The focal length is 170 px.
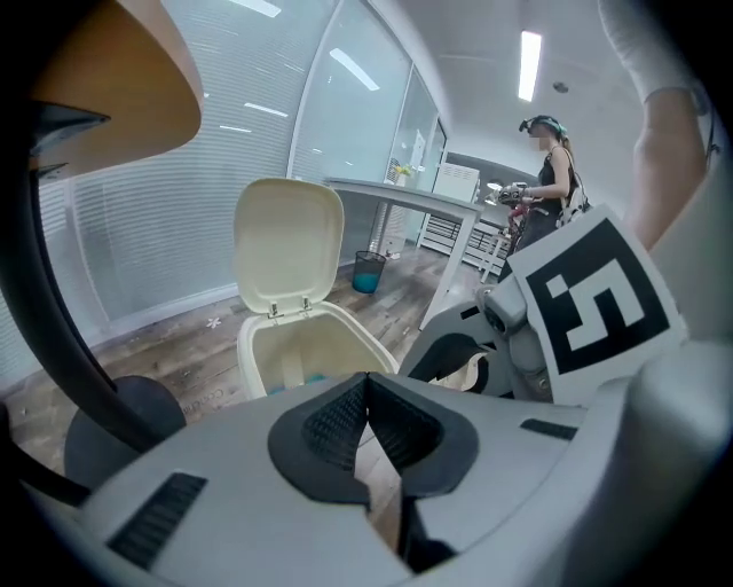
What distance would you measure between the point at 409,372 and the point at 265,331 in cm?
26.5

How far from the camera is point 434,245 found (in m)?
3.67

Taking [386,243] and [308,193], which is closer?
[308,193]

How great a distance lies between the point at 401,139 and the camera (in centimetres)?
152.9

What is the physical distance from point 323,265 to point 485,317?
0.30 meters

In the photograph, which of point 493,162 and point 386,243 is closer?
point 386,243

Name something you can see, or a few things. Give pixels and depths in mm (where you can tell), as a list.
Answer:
- small blue bin [368,272]: 1290 mm
- long white table [401,196]: 863 mm
- person [551,159]
- cream trash bin [262,351]: 304 mm

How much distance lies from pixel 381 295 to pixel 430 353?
1.22m

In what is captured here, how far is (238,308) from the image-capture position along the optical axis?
32.92 inches

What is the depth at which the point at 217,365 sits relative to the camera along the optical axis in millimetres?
528

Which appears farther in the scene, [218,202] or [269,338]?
[218,202]

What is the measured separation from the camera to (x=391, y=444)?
0.08m

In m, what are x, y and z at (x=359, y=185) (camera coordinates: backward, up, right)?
(-0.970, 0.659, -0.053)

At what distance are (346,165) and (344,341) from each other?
1364 mm

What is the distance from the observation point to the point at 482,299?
0.11m

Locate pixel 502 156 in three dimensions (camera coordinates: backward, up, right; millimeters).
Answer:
(-2338, 2635, 2613)

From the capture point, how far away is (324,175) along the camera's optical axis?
1073 millimetres

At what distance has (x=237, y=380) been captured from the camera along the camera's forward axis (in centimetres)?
51.5
